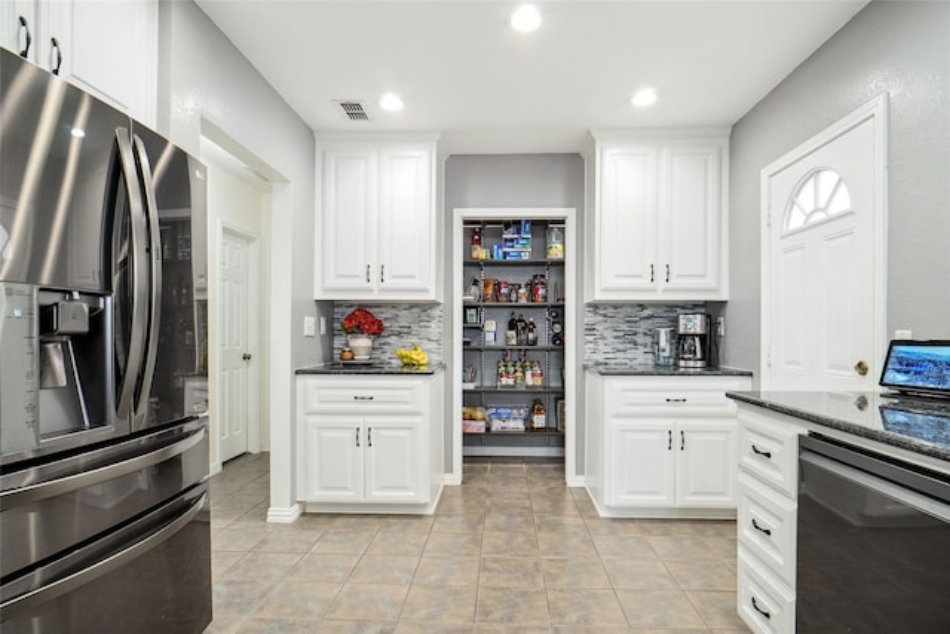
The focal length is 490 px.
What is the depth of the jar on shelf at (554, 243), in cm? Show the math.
Opposite edges: (555, 227), (555, 259)
Physical span ≈ 26.7 cm
Apparent span = 259 − 227 = 32 px
Distance from the camera = focal length × physical span ÷ apparent span = 490 × 26.7 ÷ 32 = 408.8 cm
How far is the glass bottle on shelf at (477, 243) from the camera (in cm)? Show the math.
Opposite edges: (476, 226), (476, 259)
Physical span ≈ 28.2 cm
Apparent span = 259 − 226 = 33 px
Distance from the camera = focal length × physical span ÷ apparent span = 490 × 28.2 ÷ 33 = 418.7 cm
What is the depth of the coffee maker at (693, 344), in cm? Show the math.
Opposite edges: (693, 312), (694, 368)
Physical span ≈ 39.2 cm
Apparent span = √((694 − 693)² + (368 − 312)²) = 56 px
Distance from the camera = focal length × physical span ÷ apparent span = 490 × 39.2 ÷ 56 = 343.0 cm
